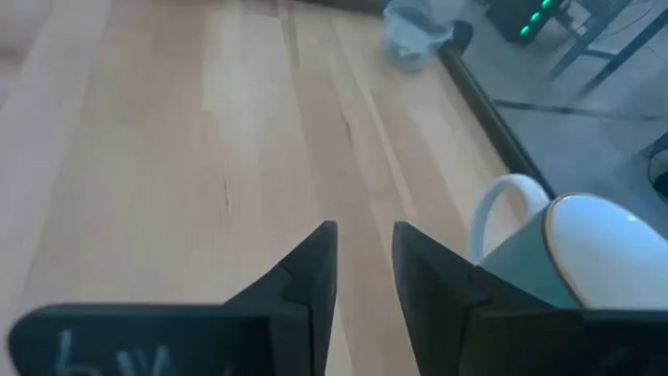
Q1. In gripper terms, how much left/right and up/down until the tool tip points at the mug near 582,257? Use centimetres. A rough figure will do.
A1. right by 12 / down by 4

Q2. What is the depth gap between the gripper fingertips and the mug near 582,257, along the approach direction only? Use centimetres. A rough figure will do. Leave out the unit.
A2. 5

